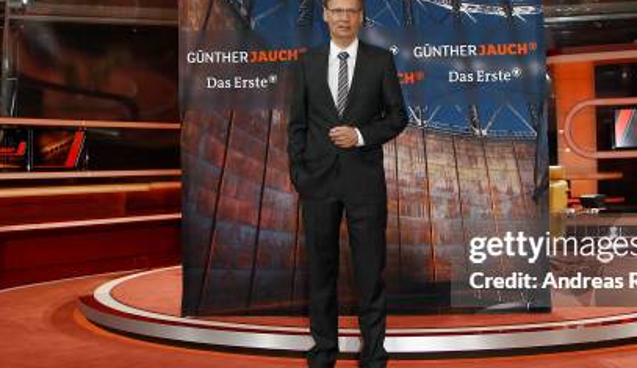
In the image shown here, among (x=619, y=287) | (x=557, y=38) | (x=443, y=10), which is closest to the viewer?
(x=443, y=10)

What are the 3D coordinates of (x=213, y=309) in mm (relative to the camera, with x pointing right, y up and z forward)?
(-547, -656, 4094)

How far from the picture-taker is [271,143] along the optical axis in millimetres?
3979

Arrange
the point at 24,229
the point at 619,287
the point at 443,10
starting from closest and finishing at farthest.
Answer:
the point at 443,10 < the point at 619,287 < the point at 24,229

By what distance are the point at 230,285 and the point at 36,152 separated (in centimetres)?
377

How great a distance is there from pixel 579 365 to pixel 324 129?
4.89 feet

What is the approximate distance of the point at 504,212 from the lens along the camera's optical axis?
3845mm

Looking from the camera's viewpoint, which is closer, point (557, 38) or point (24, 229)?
point (24, 229)

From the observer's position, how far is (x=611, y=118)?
6.48 m

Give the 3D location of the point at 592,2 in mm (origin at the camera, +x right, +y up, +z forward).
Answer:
(2979, 1976, 8188)

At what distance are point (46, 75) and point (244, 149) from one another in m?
4.89

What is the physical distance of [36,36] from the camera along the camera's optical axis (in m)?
8.15

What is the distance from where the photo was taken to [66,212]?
6997 mm

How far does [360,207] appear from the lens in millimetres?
2877

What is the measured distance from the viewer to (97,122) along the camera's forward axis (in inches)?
298

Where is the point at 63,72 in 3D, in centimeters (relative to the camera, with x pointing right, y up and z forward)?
(-266, 116, 819)

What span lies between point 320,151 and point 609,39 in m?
6.38

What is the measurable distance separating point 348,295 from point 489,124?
1.17 m

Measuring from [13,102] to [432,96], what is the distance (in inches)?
218

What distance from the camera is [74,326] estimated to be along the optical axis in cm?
446

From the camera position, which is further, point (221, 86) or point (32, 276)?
point (32, 276)

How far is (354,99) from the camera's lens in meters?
2.92

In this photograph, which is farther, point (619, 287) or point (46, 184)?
point (46, 184)
